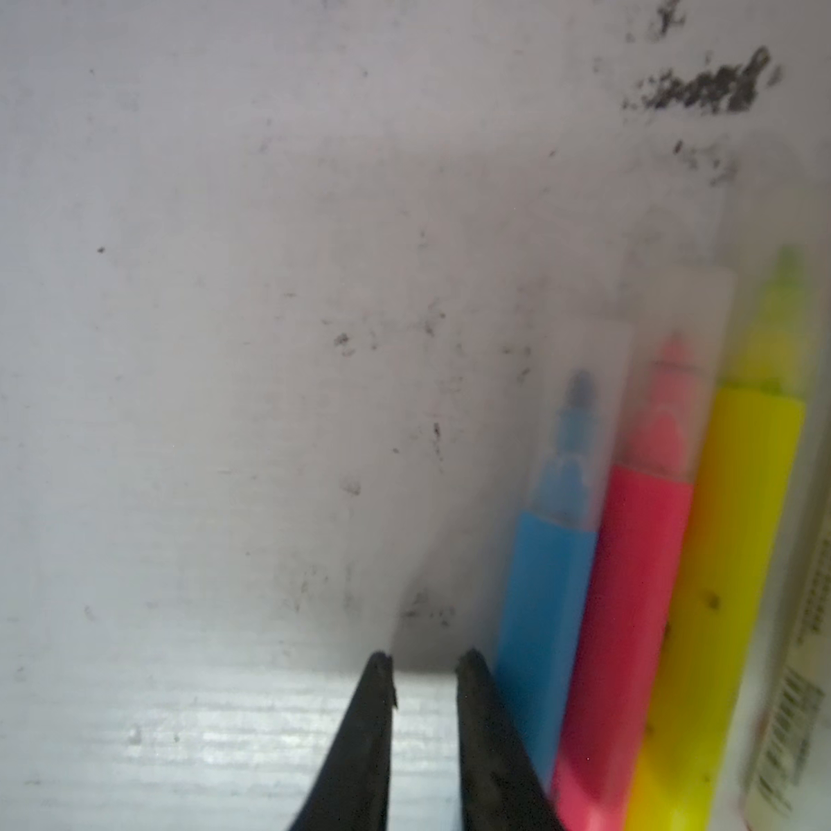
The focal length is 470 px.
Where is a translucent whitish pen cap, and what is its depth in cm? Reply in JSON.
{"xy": [587, 353], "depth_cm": 9.5}
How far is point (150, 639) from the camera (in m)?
0.101
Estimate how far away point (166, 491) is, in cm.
9.8
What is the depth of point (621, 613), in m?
0.088
